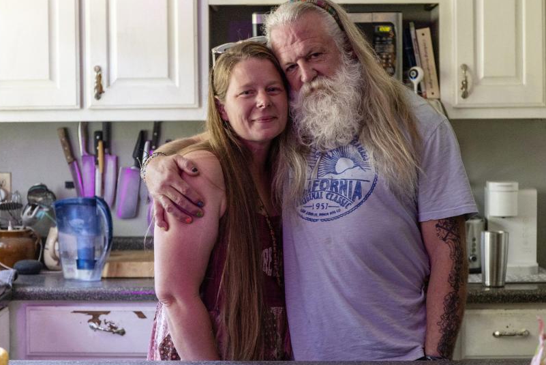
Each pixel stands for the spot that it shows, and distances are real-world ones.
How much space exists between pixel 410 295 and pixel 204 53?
56.6 inches

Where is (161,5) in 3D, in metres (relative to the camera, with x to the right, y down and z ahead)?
(-0.41, -0.65, 2.74)

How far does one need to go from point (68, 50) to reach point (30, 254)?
84 centimetres

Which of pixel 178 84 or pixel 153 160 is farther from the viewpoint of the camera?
pixel 178 84

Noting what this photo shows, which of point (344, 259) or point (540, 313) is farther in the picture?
point (540, 313)

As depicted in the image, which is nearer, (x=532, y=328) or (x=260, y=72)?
(x=260, y=72)

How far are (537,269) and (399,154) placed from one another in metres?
1.54

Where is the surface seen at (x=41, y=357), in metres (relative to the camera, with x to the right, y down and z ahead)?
(-0.81, 0.61, 2.62)

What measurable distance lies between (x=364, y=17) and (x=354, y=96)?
3.60 feet

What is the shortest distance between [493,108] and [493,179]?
1.53 feet

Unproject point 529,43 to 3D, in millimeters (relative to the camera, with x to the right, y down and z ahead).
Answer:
(936, -506, 2697)

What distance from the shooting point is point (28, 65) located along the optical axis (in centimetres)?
278

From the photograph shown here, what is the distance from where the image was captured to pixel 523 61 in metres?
2.71

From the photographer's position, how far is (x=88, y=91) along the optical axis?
2.78m

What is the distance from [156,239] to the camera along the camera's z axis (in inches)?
62.0

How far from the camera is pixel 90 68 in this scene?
109 inches

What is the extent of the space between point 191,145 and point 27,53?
53.4 inches

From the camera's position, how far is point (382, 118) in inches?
67.3

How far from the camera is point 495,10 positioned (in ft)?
8.86

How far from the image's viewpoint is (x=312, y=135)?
1.71 meters

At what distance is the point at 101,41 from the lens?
277 cm
